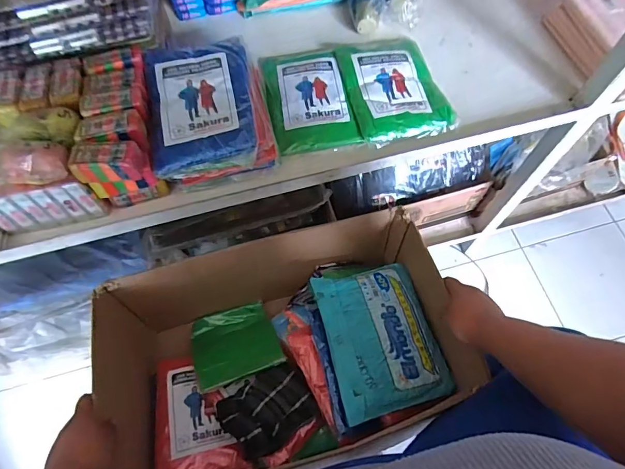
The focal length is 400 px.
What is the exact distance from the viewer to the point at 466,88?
26.22 inches

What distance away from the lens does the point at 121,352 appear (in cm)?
63.1

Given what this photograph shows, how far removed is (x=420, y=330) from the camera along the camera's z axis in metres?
0.651

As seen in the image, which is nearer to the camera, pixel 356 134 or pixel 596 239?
pixel 356 134

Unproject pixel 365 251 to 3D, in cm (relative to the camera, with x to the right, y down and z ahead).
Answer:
(10.2, 3.2, 76.9)

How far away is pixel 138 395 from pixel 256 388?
19.4 cm

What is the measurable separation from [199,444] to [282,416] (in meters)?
0.141

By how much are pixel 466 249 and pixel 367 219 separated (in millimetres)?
606

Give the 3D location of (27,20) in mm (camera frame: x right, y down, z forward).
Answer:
(-393, -295, 554)

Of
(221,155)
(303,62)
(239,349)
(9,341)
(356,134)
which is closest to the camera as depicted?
(221,155)

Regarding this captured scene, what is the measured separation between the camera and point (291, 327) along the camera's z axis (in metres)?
0.750

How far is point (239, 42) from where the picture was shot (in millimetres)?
599

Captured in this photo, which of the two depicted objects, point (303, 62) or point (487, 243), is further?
point (487, 243)

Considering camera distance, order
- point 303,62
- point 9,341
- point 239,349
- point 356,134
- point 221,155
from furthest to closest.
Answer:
point 9,341, point 239,349, point 303,62, point 356,134, point 221,155

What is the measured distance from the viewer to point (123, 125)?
51.0cm

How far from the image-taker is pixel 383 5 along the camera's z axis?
701 millimetres

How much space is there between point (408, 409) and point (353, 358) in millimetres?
110

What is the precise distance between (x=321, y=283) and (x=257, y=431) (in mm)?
242

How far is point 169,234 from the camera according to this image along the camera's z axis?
30.89 inches

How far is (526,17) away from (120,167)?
2.400 ft

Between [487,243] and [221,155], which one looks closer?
[221,155]

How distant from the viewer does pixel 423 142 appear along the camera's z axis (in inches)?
24.50

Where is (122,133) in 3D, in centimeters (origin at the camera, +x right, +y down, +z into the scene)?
(-24.2, -12.8, 51.2)
